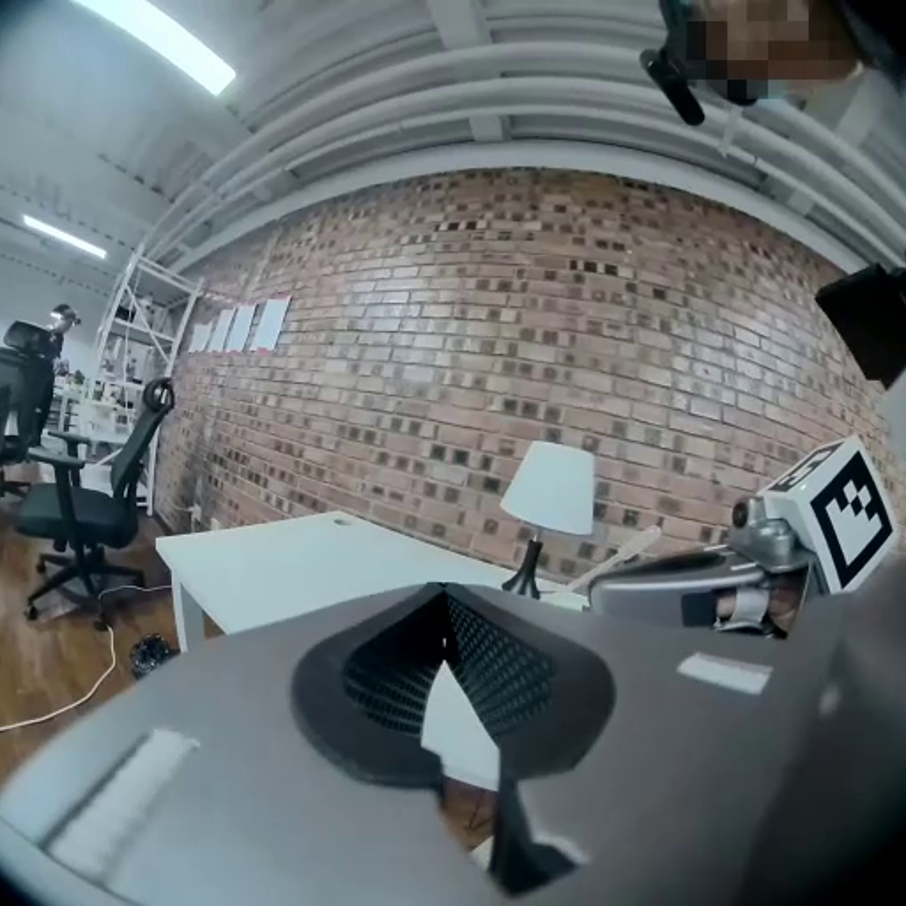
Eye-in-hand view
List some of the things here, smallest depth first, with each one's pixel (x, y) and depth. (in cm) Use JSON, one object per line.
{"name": "white table lamp", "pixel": [552, 489], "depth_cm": 51.0}
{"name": "white paper sheet", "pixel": [269, 326], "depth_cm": 116.0}
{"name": "white paper sheet", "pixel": [241, 324], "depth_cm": 125.9}
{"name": "white paper sheet", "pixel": [216, 342], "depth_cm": 133.8}

